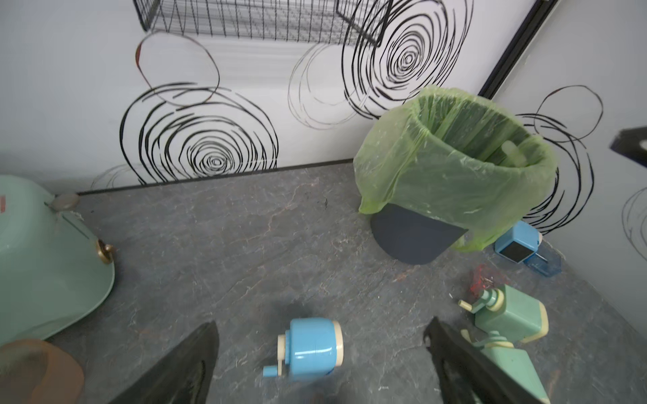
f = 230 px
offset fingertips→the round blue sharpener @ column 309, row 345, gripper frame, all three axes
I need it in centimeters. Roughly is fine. You'd move 1 cm left, 17 cm down and 11 cm forward.
